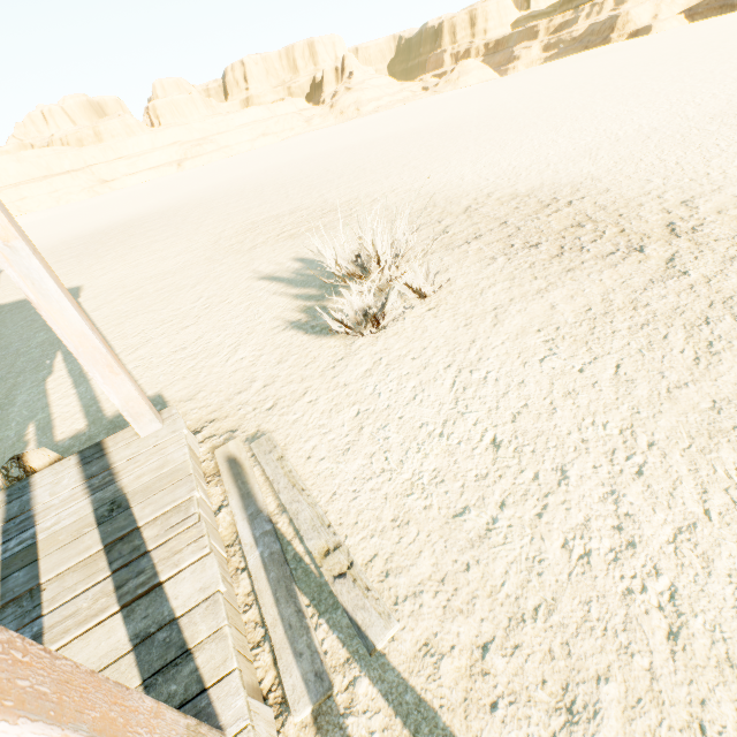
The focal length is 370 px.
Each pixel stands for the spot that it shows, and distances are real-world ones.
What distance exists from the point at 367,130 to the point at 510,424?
152ft

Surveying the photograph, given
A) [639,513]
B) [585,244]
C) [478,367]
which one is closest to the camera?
[639,513]

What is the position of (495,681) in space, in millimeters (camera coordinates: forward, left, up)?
(1629, -562, -1382)

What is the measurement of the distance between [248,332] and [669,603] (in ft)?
16.2

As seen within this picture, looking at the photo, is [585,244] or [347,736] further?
[585,244]

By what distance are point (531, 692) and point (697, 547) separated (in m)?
1.11

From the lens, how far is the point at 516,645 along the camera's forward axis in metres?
1.71

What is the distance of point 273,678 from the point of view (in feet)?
6.00

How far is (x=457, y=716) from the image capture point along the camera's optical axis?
1.57m

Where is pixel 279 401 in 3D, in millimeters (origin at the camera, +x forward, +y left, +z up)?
(3703, 897, -330)

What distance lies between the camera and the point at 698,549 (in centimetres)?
185

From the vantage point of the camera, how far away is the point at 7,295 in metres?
11.9

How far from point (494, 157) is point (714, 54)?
20.4 m

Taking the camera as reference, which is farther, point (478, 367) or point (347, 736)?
point (478, 367)

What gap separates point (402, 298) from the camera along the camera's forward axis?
4.92 m

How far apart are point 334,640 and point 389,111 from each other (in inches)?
3499

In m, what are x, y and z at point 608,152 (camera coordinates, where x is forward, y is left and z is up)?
(8.55, -5.57, 5.01)

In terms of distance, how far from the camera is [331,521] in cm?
247

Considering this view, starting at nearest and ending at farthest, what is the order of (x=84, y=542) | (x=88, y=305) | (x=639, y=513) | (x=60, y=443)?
(x=639, y=513), (x=84, y=542), (x=60, y=443), (x=88, y=305)

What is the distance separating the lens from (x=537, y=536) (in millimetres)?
2080

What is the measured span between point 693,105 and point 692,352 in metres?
12.7

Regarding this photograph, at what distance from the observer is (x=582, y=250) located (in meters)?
4.82

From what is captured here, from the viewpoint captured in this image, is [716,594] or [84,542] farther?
[84,542]
